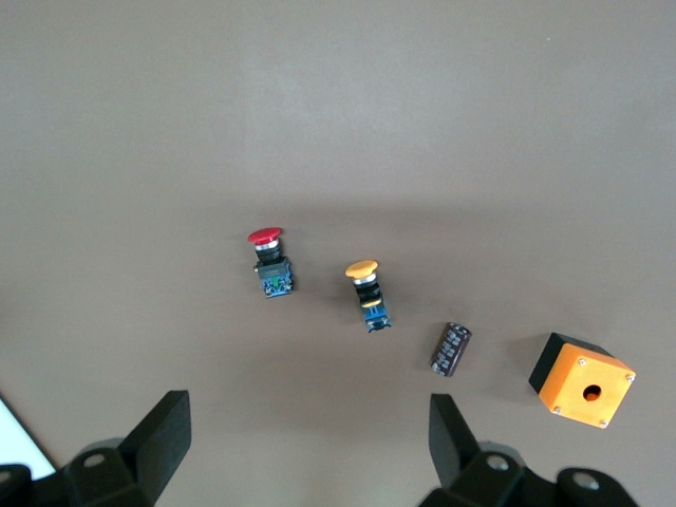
<question>distance from camera to the orange box near x=583, y=378 in mm? Digits only.</question>
<answer>461</answer>
<question>depth from camera for the spot at x=541, y=342
I need it in mm. Digits only.</question>
<answer>518</answer>
<question>What depth would a depth sensor at the camera report for the spot at x=631, y=415 in mm? Digits only.</question>
<answer>540</answer>
<question>How much distance separates the camera from the spot at x=494, y=400 in mm? Digits only.</question>
<answer>541</answer>
